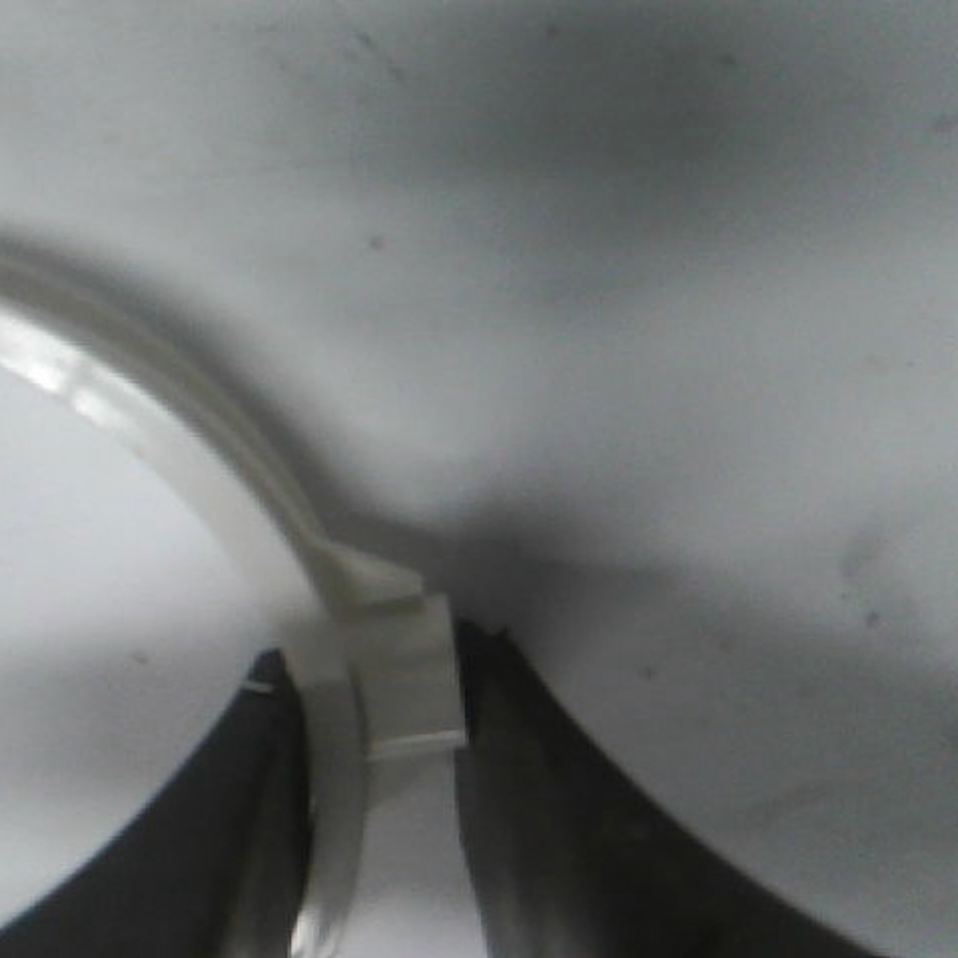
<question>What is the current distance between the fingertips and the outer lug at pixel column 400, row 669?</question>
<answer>0.8 cm.</answer>
